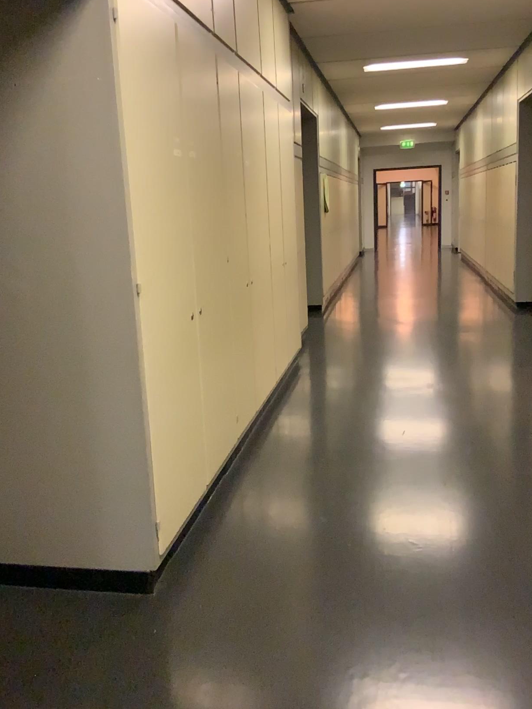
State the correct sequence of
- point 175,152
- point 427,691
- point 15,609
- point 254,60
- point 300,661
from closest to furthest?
point 427,691
point 300,661
point 15,609
point 175,152
point 254,60

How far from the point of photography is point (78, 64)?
223 cm

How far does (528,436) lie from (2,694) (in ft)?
9.84

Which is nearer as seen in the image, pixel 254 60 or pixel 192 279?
pixel 192 279

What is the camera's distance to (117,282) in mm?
2373

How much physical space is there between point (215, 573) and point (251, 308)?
6.25 ft

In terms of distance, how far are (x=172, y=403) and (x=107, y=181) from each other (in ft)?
2.98

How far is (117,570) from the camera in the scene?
2610 mm

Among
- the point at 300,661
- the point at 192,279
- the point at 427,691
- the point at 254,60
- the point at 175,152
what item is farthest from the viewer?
the point at 254,60

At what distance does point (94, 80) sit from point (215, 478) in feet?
6.73

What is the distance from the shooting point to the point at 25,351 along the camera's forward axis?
2.48m

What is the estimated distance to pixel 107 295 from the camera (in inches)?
94.1

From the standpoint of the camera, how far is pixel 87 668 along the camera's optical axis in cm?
221

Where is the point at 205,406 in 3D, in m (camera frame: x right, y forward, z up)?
(-0.28, 3.22, -0.24)

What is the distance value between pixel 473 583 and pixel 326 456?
1.41m

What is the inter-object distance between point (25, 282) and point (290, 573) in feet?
4.80

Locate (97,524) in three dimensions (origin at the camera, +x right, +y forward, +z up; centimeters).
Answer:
(-62, 258, -62)

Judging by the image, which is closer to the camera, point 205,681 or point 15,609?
point 205,681

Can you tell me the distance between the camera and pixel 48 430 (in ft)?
8.32

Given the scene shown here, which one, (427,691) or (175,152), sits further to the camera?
(175,152)

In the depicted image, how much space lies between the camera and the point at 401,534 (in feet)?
9.73

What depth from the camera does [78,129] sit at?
2.27m

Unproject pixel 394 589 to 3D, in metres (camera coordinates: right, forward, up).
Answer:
(0.47, 2.55, -0.85)
